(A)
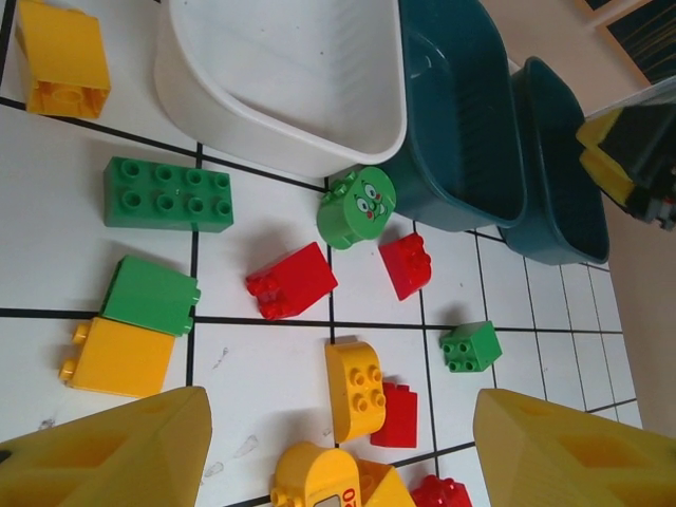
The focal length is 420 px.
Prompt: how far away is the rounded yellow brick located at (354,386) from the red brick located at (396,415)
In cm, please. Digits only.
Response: 4.9

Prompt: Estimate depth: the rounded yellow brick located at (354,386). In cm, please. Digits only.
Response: 26.7

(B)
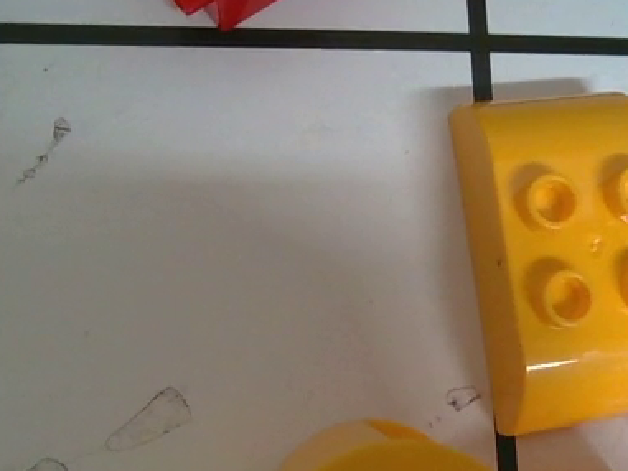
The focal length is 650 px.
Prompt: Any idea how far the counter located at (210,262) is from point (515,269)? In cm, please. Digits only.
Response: 5.4

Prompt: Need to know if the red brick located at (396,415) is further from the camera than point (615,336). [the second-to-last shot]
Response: No.

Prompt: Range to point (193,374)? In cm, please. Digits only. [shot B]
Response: 11.7

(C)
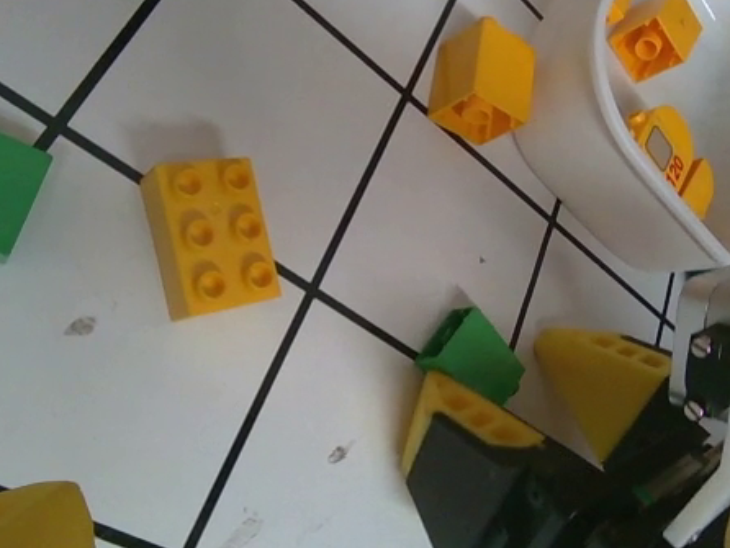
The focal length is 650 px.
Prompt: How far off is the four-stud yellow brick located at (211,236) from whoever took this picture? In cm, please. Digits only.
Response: 20.2

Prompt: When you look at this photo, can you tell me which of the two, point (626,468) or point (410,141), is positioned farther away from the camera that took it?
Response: point (410,141)

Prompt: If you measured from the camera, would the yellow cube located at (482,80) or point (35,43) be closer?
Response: point (35,43)

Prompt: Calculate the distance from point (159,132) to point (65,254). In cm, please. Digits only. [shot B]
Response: 2.8

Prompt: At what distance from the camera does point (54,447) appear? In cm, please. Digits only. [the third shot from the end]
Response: 6.6

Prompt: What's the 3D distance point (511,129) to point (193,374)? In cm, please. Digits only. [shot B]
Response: 7.0

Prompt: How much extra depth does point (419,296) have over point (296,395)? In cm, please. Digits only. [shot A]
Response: 9.8

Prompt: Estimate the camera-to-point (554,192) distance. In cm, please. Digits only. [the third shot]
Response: 31.6

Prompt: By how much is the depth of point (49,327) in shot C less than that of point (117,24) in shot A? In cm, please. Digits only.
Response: 4.6

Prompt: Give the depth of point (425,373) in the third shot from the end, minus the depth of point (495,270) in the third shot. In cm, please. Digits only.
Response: 4.8

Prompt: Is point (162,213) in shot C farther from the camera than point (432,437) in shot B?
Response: Yes.

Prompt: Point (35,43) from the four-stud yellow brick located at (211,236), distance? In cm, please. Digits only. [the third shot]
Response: 8.1

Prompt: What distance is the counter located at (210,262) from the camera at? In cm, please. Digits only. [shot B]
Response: 12.1

